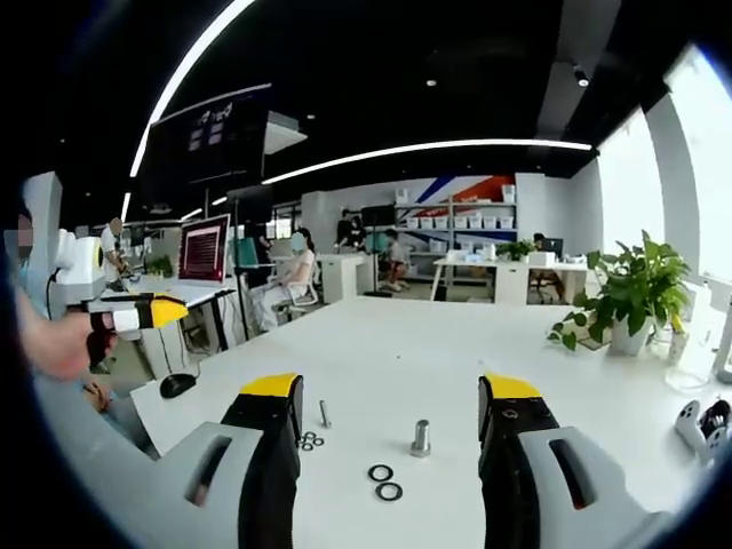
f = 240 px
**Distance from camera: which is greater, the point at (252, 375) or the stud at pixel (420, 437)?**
point at (252, 375)

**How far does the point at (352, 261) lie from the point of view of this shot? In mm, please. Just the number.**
4154

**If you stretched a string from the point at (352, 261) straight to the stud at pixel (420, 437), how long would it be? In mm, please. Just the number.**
3952

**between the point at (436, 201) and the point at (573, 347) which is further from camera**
point at (436, 201)

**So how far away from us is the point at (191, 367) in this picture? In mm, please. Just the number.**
456

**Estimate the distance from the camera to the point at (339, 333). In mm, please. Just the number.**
763

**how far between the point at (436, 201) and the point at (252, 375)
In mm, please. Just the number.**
5064

